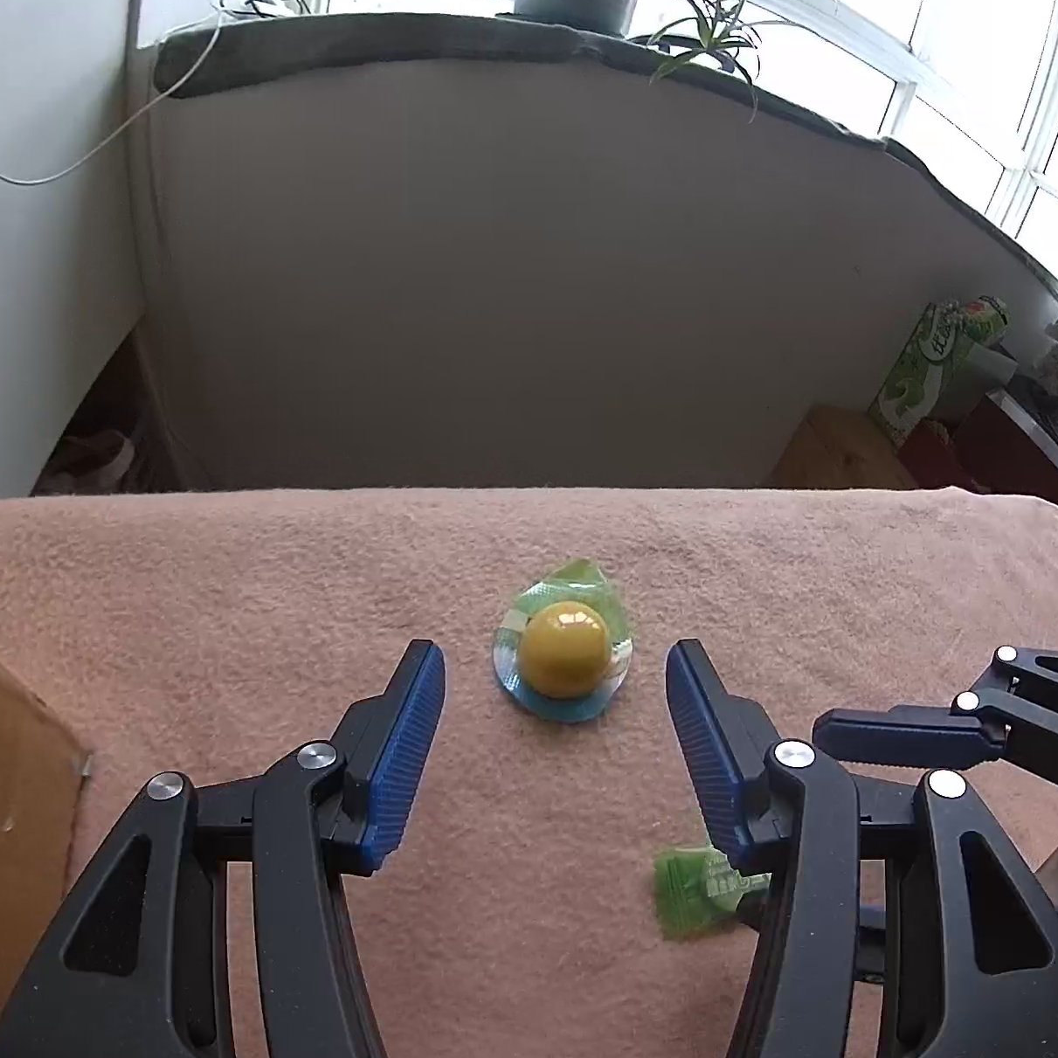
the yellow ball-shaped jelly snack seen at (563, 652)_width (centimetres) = 2.5
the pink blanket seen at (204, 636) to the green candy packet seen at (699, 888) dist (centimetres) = 15.6
